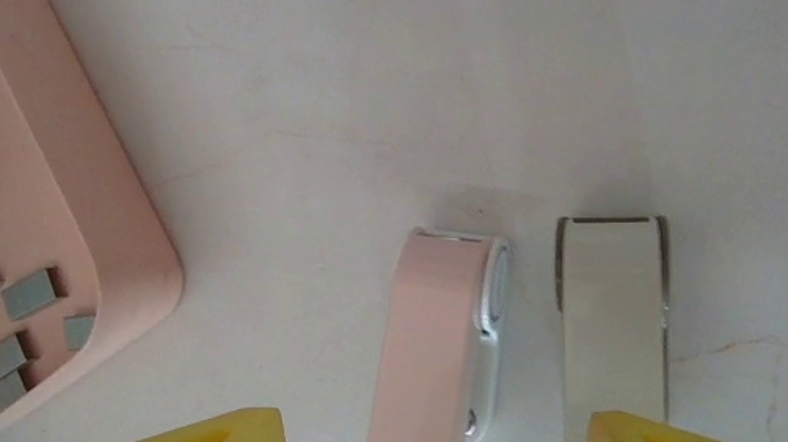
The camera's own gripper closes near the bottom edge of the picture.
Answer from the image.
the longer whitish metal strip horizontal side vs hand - Right.
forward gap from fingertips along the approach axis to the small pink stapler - 0.049 m.
